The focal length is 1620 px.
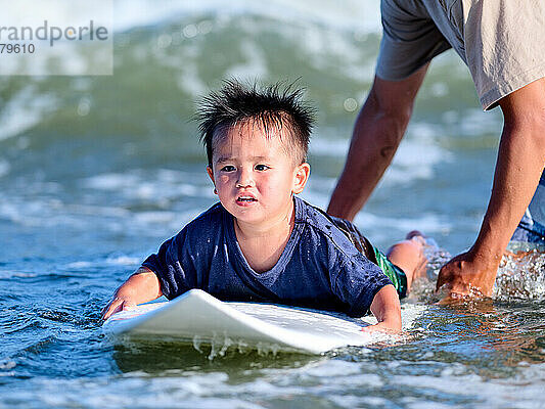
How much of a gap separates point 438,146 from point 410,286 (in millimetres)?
9312

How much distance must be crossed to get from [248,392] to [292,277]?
1.31m

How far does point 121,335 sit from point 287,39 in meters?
17.6

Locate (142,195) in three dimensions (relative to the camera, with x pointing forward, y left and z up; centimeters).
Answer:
(1247, 100, 7)

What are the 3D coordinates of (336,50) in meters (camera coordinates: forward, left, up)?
(22.13, -0.88, 2.10)

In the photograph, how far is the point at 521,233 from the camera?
6.57 meters

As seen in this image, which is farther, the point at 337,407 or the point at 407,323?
the point at 407,323

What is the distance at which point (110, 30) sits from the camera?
2402cm

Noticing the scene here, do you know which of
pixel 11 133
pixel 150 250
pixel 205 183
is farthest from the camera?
pixel 11 133

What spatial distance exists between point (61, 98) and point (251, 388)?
50.4ft

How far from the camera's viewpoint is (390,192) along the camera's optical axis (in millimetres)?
12559

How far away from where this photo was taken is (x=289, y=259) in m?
5.17

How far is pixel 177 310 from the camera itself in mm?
4222

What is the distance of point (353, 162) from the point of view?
289 inches

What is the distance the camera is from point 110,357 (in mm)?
4483

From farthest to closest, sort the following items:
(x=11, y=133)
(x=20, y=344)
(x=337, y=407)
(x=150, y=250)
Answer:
(x=11, y=133), (x=150, y=250), (x=20, y=344), (x=337, y=407)

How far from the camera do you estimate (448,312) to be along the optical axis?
5518 mm

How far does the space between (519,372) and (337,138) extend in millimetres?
12464

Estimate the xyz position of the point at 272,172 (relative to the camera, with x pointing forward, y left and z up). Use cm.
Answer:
(495, 0, 10)

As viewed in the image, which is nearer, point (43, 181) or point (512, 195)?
point (512, 195)

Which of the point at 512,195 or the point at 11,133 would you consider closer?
the point at 512,195

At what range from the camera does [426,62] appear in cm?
694

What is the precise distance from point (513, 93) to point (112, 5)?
73.5ft
